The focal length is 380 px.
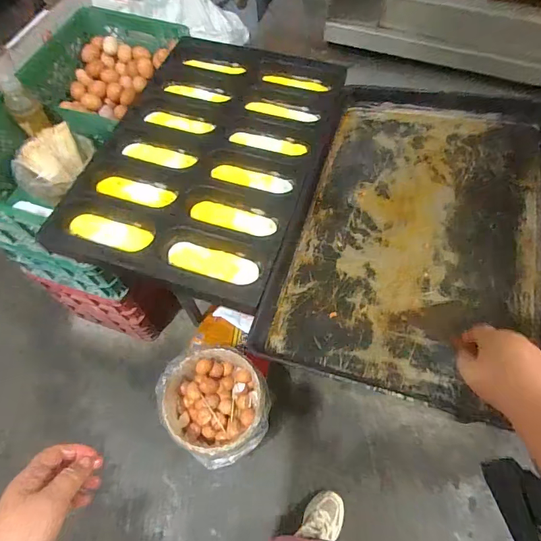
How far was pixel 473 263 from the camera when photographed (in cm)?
61.7

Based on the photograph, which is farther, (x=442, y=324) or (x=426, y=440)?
(x=426, y=440)

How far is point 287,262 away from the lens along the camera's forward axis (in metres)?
0.658

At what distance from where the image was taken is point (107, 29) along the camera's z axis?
42.57 inches

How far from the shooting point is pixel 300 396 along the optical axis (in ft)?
4.162

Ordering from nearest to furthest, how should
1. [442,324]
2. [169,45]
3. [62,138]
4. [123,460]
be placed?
[442,324] < [62,138] < [169,45] < [123,460]

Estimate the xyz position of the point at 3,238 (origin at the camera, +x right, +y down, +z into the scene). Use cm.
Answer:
(-63.0, -7.5, 90.2)

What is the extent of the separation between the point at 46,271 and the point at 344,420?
99.8 centimetres

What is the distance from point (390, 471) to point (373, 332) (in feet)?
2.669

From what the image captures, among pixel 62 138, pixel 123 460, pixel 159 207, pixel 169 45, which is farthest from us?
pixel 123 460

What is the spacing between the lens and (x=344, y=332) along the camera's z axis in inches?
23.38

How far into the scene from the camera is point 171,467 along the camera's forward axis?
3.818 feet

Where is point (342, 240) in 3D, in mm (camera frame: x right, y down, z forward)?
(127, -54, 677)

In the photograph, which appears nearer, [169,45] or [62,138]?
[62,138]

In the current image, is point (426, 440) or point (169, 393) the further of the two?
point (426, 440)

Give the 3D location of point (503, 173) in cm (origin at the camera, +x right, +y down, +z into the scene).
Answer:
(42.2, -17.5, 69.0)

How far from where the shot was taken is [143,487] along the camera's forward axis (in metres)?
1.139

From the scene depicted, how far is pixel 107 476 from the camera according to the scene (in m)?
1.148

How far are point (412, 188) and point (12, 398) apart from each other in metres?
1.472

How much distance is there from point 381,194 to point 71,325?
1221mm

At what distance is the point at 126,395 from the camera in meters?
1.263

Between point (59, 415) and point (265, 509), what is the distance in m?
0.725

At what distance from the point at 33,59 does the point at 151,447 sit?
1.120 meters
